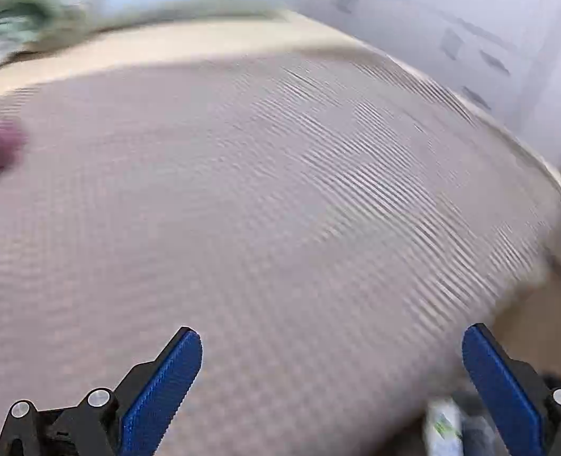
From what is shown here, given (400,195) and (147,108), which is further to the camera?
(147,108)

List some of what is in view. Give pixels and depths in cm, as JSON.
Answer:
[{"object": "grey checked blanket", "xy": [229, 227], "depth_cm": 31.4}]

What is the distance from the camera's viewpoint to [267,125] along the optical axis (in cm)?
49.3

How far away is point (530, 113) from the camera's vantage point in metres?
1.040

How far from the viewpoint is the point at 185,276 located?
26.2 cm

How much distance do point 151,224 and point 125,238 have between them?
0.029 m

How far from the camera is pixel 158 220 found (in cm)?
30.3

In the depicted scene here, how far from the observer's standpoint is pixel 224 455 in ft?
0.550

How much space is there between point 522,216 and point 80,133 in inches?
27.74

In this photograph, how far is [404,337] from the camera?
0.253 metres

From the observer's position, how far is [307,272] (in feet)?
0.949

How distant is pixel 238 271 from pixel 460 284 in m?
0.230

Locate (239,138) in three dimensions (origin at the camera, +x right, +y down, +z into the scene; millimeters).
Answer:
(-60, -125, 447)

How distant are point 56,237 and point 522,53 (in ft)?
5.287

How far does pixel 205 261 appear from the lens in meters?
0.278

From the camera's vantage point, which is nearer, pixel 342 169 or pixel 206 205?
pixel 206 205

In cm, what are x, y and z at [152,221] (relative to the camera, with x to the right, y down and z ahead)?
(-12.4, -0.7, 30.0)

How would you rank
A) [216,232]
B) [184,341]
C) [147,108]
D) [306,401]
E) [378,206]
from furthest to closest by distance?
[147,108]
[378,206]
[216,232]
[306,401]
[184,341]
